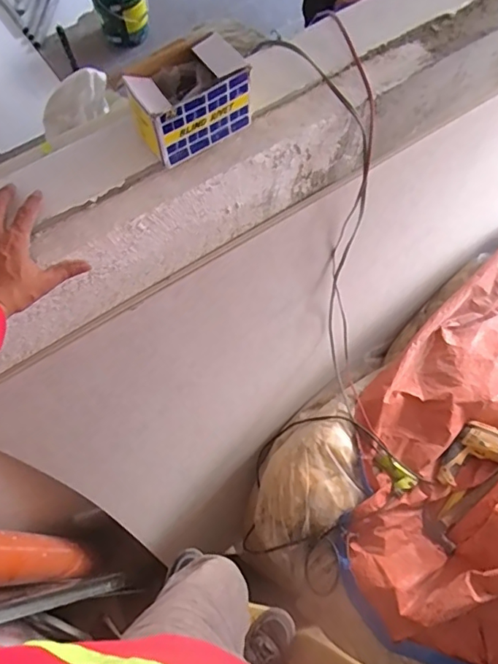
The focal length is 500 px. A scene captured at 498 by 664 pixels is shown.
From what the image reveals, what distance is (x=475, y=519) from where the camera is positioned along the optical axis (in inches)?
49.87

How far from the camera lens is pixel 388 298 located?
141.7cm

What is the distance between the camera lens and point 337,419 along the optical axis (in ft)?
4.48

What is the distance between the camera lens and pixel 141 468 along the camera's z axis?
1.24m

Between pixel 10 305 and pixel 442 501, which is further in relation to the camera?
pixel 442 501

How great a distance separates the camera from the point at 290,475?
1320 millimetres

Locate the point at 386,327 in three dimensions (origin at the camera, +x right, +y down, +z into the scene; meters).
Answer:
(0.423, -0.015, 1.539)

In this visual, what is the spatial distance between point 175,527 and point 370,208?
1136mm

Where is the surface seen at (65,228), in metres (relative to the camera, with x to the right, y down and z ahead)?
(-0.232, -0.132, 0.634)

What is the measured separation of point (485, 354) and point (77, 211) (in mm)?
1133

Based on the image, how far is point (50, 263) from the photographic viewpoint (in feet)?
2.03

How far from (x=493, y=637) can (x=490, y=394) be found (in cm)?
55.4

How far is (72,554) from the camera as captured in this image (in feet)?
4.56

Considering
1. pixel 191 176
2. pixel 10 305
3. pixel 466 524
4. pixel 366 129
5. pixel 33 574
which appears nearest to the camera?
pixel 10 305

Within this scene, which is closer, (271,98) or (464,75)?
(271,98)

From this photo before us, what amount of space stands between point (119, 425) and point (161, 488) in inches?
15.82

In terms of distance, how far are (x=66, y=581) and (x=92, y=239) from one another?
109.9cm

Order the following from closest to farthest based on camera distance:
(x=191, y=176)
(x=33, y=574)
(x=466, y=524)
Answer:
(x=191, y=176), (x=33, y=574), (x=466, y=524)

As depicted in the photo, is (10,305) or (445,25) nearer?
(10,305)

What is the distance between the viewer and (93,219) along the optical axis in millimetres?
643

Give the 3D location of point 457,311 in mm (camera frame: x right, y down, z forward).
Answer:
(599, -60, 1439)

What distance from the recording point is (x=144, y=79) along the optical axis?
59.8cm

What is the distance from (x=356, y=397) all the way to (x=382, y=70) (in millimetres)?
869
